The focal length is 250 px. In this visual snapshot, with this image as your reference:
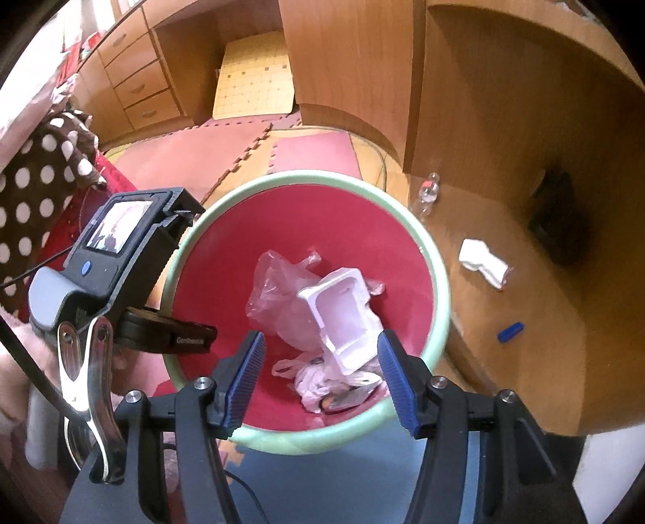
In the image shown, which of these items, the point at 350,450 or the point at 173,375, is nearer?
the point at 173,375

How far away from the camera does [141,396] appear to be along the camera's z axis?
0.197ft

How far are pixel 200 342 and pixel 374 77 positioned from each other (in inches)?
24.08

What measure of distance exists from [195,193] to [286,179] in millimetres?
553

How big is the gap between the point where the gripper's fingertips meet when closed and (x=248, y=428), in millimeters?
76

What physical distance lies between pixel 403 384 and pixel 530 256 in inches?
16.23

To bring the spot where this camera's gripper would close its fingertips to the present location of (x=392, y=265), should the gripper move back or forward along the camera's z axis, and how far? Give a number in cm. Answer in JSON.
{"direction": "forward", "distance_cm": 13.4}

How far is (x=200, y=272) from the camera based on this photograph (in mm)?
246

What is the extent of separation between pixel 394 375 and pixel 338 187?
20.1cm

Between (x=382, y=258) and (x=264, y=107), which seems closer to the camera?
(x=382, y=258)

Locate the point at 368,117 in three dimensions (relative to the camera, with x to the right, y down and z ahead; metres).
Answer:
(0.121, -0.411, 0.565)

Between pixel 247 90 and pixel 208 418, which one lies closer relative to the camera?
pixel 208 418

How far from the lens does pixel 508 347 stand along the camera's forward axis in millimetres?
256

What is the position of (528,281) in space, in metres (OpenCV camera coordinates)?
(0.330, 0.016, 0.298)

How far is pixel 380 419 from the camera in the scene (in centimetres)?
12.1

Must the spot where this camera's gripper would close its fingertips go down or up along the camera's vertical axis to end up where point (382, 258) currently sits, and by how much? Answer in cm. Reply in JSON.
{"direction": "up", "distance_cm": 5.1}

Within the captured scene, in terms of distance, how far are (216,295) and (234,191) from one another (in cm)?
12.0

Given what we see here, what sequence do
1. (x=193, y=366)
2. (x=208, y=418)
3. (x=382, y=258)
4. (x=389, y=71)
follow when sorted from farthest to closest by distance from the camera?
(x=389, y=71)
(x=382, y=258)
(x=193, y=366)
(x=208, y=418)

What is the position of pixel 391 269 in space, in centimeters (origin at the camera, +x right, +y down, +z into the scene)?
(7.5, -0.1, 26.8)

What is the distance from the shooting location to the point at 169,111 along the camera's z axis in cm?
84.7

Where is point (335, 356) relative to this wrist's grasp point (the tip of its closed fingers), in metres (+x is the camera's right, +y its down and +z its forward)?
(0.014, 0.065, 0.155)

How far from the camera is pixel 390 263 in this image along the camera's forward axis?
0.869ft

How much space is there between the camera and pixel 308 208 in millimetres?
275

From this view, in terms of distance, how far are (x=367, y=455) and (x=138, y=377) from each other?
1.585 feet

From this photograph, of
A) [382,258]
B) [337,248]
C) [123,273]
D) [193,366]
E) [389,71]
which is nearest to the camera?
[123,273]

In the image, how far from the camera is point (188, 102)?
83.8cm

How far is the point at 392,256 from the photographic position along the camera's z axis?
256mm
